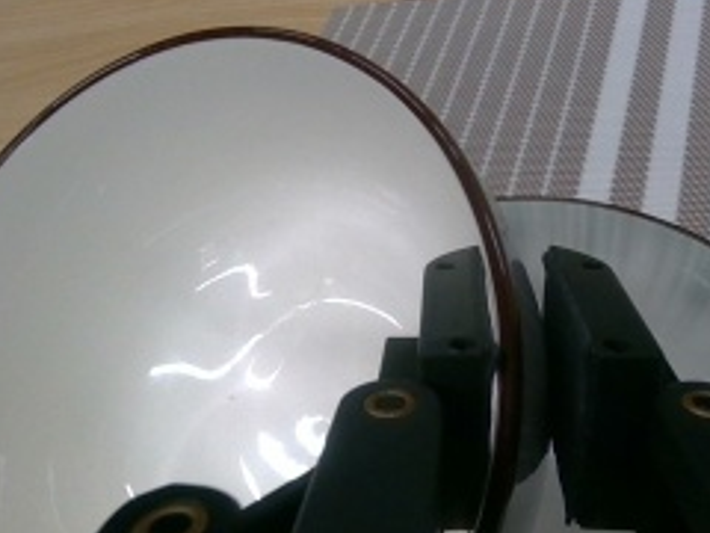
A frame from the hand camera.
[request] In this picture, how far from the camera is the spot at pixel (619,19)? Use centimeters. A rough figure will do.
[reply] 26cm
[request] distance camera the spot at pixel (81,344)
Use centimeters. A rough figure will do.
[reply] 15cm
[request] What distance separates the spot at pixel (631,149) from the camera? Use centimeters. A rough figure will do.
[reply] 22cm
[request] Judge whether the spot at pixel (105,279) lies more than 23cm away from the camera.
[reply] no
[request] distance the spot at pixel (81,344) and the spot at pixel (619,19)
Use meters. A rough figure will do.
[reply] 0.23m
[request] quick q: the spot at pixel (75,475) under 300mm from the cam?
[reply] yes
